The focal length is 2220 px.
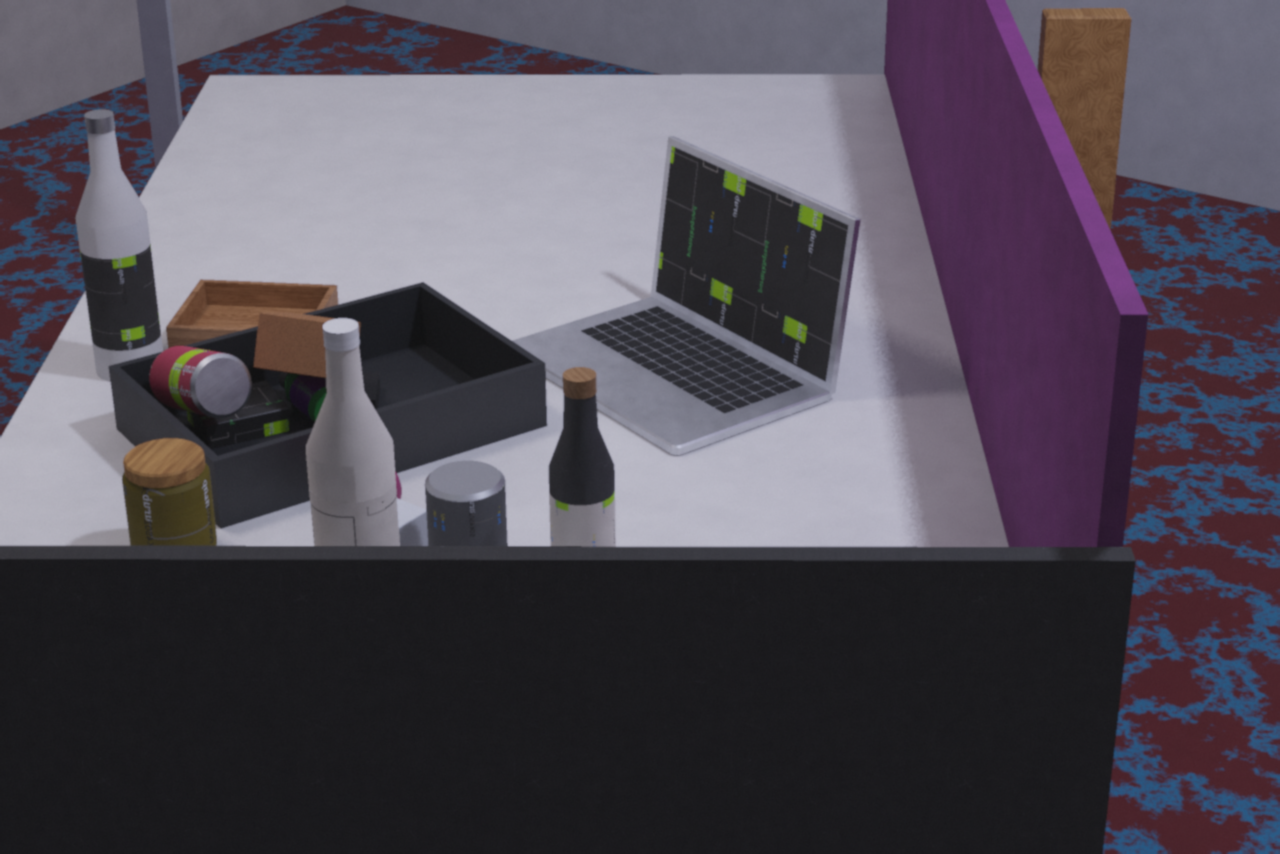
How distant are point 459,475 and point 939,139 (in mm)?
930

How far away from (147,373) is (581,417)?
0.618 m

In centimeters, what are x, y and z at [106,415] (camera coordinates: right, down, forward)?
(-57.7, -1.2, 239.7)

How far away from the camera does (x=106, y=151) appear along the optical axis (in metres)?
2.367

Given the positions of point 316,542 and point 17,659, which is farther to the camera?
point 316,542

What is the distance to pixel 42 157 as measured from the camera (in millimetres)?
5235

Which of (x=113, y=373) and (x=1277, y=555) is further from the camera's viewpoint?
(x=1277, y=555)

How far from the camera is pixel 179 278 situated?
8.936ft

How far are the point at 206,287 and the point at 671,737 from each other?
1134mm

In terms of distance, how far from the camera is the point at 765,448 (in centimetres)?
232.0

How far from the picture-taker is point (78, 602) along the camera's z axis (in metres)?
1.676

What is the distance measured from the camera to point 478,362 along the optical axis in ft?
8.016

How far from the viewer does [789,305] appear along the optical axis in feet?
8.004

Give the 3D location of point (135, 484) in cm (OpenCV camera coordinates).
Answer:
(-47.3, 5.4, 207.6)

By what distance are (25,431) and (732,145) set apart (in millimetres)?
1166

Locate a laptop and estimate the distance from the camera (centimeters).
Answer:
(720, 310), 253.7 centimeters

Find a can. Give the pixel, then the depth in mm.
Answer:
(200, 381), 2228 mm

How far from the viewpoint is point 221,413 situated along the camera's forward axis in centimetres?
224.3

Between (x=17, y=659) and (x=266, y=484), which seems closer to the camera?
(x=17, y=659)
